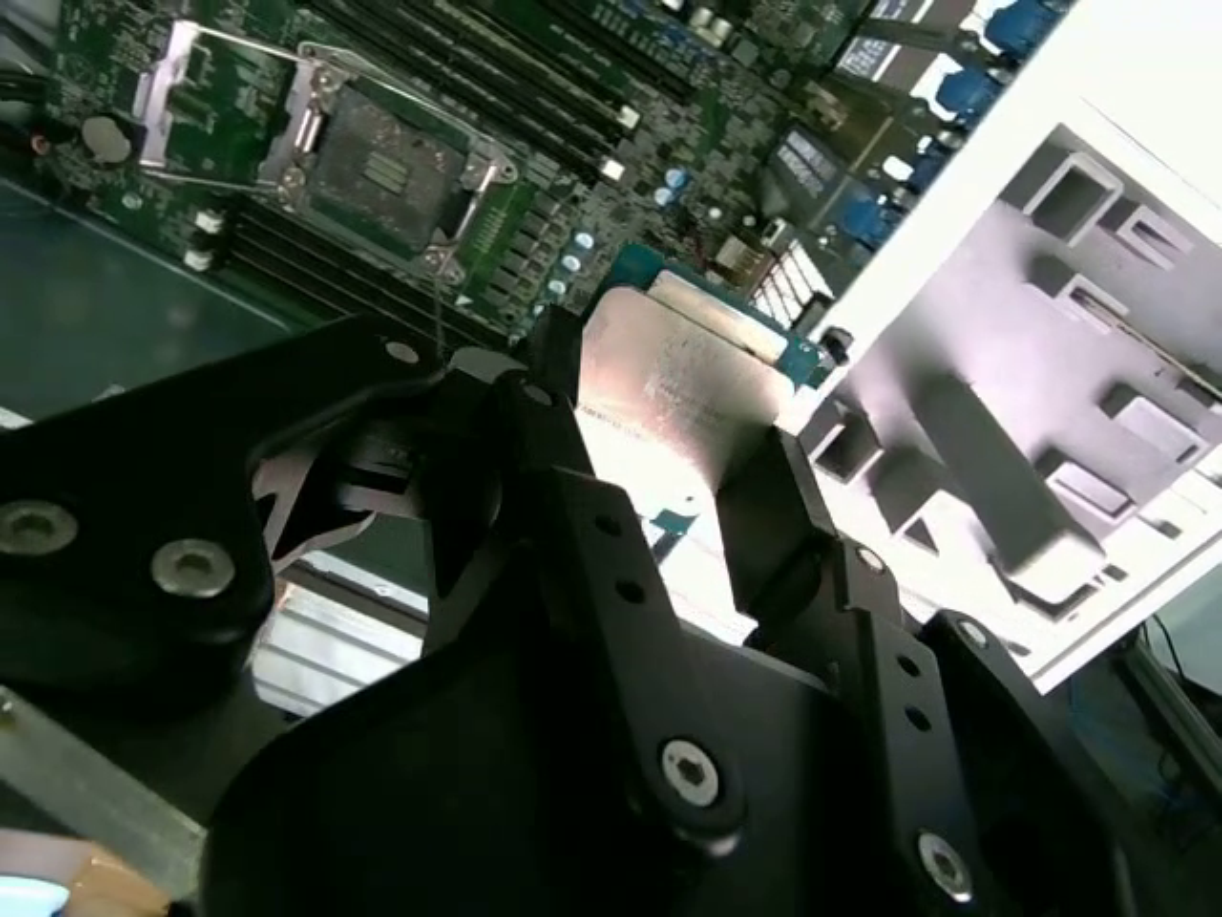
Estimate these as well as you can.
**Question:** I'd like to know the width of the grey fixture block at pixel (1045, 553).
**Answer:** Around 0.030 metres

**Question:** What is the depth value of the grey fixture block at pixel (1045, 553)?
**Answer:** Around 0.283 metres

